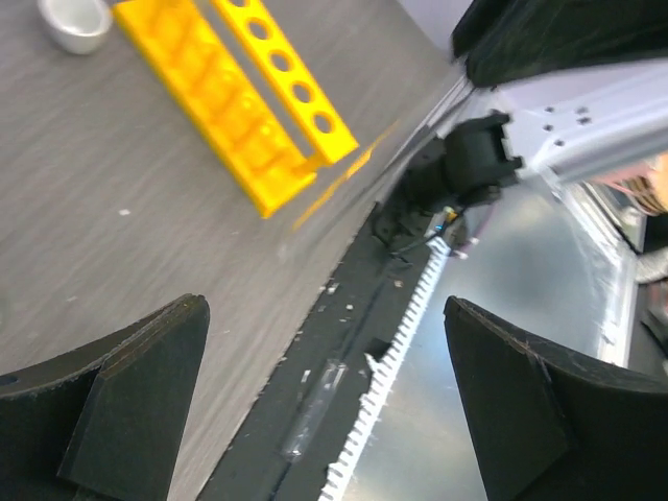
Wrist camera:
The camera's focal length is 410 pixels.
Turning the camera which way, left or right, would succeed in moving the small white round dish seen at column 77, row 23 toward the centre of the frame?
left
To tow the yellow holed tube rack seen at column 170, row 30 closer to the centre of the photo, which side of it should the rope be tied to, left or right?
right
